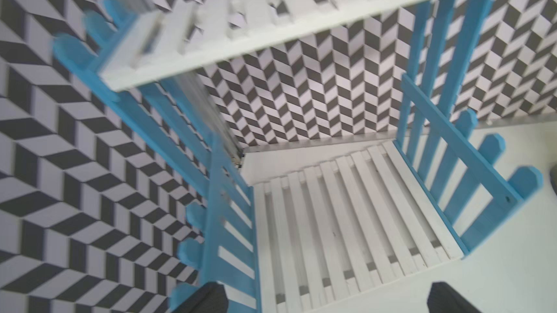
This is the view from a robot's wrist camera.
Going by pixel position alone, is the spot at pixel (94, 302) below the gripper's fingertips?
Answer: yes
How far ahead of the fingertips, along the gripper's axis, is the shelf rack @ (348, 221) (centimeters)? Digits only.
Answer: 20.9
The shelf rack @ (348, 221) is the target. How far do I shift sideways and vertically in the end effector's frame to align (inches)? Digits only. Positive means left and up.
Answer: (-2.5, -6.1)
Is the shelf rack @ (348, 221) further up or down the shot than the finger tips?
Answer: up
